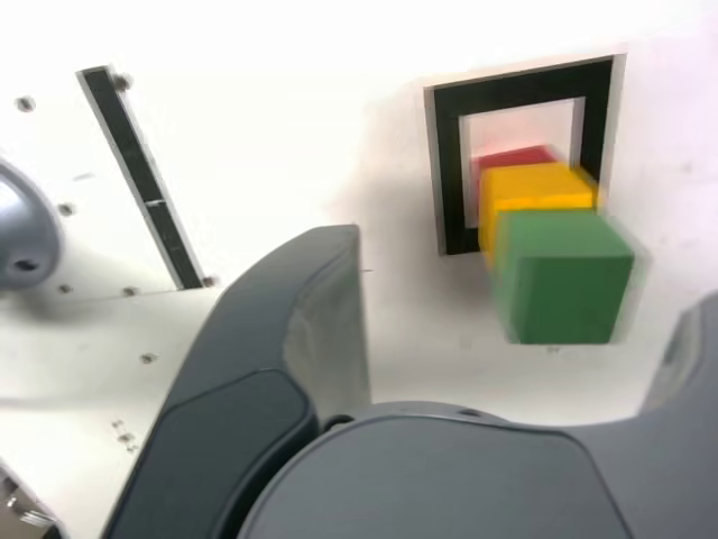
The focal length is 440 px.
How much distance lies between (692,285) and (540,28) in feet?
0.66

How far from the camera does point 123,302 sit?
0.33 meters

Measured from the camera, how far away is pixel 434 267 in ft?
0.97

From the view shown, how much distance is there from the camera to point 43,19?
0.23m

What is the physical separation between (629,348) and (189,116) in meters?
0.34

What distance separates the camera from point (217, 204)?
28.3 cm

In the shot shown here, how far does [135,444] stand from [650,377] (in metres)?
0.46

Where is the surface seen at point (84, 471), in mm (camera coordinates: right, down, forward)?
(-283, 210, 454)

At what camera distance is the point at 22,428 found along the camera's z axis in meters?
0.42

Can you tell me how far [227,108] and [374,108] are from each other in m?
0.08

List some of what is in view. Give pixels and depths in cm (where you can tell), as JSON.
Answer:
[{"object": "yellow cube", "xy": [536, 190], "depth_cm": 19.0}, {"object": "green cube", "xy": [561, 275]}, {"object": "red cube", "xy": [511, 160]}]

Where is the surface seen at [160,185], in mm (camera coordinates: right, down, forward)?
(-124, -54, 279)

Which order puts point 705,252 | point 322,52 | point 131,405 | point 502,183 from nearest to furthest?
point 502,183, point 322,52, point 705,252, point 131,405

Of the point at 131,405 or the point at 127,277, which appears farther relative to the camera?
the point at 131,405

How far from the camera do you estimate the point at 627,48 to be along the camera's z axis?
0.725ft

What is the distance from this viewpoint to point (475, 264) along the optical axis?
0.960 feet

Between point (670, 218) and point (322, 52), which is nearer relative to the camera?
point (322, 52)

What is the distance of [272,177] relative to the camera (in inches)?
10.66
